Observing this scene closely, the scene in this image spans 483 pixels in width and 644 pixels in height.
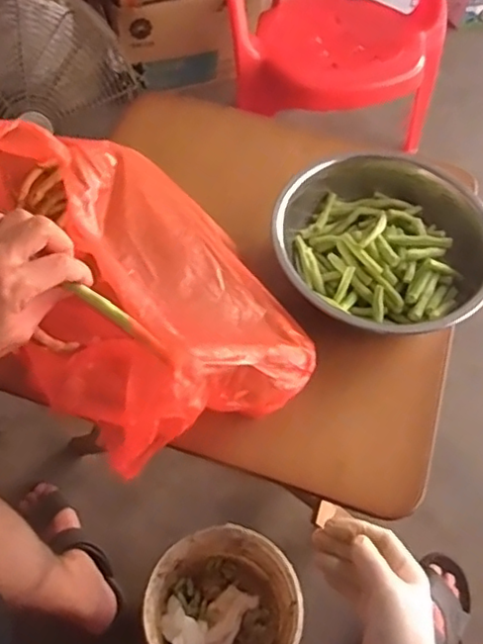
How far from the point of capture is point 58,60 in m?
1.21

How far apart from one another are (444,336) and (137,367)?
0.35m

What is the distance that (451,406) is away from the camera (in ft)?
3.82

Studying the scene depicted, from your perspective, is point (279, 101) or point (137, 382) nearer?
point (137, 382)

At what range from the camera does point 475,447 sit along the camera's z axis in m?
1.11

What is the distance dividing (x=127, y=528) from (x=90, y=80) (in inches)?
36.19

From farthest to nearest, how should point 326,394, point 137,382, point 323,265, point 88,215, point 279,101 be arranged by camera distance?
1. point 279,101
2. point 323,265
3. point 326,394
4. point 88,215
5. point 137,382

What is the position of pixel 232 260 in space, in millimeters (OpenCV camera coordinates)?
(-10, -63, 616)

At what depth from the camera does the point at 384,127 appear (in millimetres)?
1433

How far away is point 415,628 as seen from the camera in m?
0.45

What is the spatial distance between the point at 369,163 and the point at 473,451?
654 millimetres

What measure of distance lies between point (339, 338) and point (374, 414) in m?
0.09

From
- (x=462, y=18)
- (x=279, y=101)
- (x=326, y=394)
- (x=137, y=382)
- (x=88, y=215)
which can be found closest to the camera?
(x=137, y=382)

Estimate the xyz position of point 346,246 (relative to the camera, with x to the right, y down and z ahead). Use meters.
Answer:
(0.118, -0.084, 0.673)

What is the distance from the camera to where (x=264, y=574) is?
959 mm

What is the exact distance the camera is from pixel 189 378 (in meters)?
0.46

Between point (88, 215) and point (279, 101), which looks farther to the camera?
point (279, 101)

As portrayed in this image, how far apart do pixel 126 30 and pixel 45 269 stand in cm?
115.1

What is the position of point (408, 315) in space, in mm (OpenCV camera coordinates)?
(178, -8, 645)

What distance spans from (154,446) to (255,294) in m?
0.18

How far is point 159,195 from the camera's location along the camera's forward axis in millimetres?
625

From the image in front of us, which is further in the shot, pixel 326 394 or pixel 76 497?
pixel 76 497

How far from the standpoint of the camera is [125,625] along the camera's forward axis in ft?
2.94
